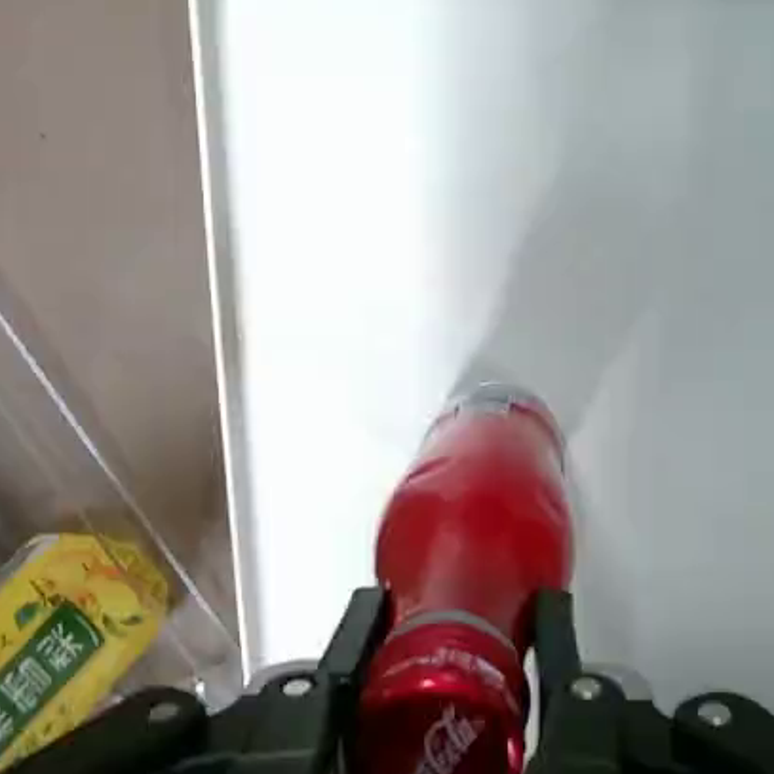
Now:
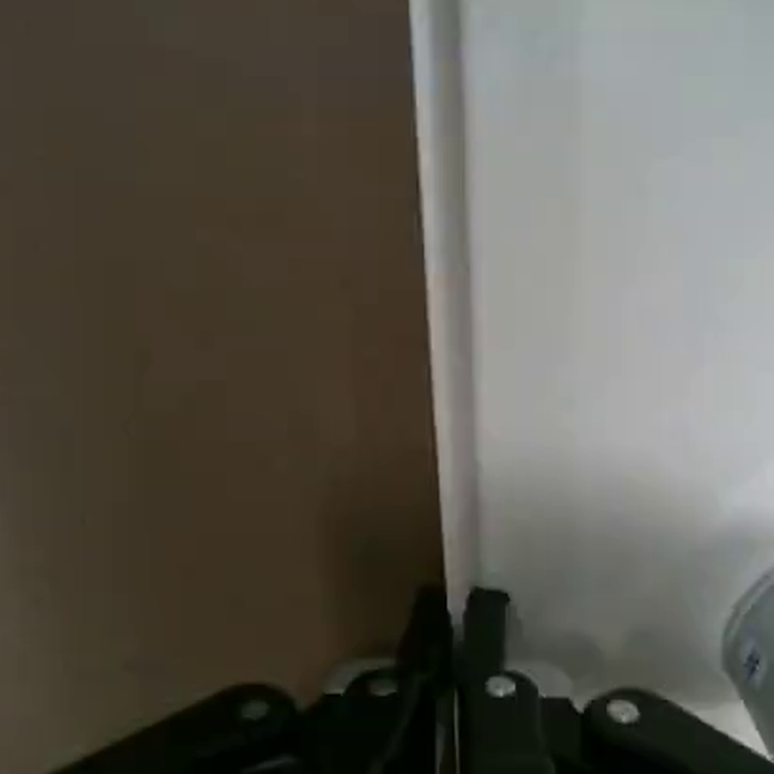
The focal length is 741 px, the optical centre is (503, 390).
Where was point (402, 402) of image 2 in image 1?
out of view
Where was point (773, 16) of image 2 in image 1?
out of view
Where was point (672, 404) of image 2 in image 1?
out of view
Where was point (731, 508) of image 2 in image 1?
out of view
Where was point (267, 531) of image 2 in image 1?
out of view
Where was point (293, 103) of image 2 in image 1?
out of view
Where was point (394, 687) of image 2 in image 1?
on the gripper
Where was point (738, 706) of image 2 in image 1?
out of view
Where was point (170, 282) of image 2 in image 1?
out of view
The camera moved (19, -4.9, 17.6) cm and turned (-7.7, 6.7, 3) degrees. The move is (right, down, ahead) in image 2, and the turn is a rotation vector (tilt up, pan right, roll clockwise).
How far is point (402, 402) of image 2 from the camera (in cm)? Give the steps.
Match in image 1: out of view, so can't triangulate
Depth ≈ 13.5 cm
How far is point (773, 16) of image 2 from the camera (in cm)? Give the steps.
Match in image 1: out of view, so can't triangulate
Depth ≈ 10.4 cm
